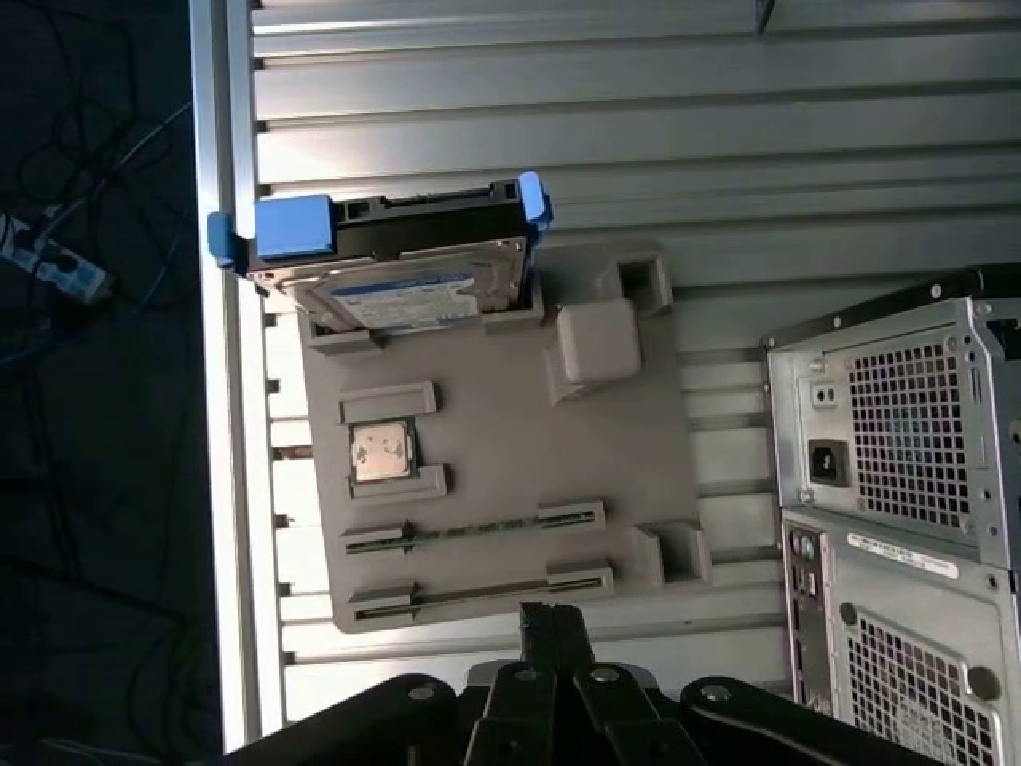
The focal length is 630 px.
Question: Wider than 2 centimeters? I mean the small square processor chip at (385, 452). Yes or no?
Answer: Yes.

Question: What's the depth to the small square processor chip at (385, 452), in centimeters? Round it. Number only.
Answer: 35

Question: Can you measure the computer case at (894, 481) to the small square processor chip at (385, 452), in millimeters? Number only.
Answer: 255

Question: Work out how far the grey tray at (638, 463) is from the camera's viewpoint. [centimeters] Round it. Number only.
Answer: 37

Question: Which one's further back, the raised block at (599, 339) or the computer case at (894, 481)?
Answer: computer case

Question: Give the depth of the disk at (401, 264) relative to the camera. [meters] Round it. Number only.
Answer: 0.23

